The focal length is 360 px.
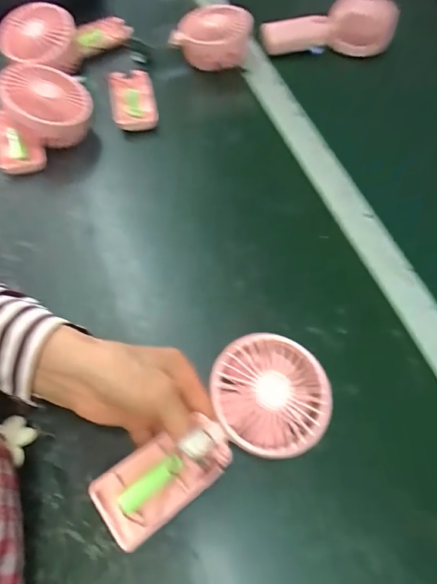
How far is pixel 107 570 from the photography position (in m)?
0.251

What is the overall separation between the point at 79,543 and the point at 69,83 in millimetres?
453

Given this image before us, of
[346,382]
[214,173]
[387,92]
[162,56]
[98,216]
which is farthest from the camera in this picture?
[387,92]

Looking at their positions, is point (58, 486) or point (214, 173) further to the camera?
point (214, 173)

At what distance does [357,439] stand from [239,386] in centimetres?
11.5

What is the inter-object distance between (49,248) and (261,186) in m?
0.245

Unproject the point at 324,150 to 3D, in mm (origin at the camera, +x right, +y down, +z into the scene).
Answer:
(128, -170, 455)

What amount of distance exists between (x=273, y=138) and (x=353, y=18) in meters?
0.256

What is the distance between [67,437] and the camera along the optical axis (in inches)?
11.49

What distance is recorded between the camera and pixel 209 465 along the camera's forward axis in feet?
0.852

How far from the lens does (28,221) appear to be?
0.383 metres

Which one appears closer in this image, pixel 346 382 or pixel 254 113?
pixel 346 382

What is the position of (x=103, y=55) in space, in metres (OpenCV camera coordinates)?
(-0.157, -0.319, 0.505)

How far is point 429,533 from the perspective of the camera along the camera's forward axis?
10.57 inches

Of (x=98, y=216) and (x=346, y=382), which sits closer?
(x=346, y=382)

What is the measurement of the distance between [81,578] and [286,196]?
394 mm

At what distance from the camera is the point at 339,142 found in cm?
61.5

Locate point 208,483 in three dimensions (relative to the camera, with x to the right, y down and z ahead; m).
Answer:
(-0.007, 0.137, 0.253)

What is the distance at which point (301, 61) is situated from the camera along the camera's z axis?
561mm

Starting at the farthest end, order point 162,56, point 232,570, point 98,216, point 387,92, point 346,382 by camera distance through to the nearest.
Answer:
1. point 387,92
2. point 162,56
3. point 98,216
4. point 346,382
5. point 232,570

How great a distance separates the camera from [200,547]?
10.25 inches

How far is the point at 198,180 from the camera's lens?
455 millimetres

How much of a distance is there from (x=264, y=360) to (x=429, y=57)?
20.66 inches
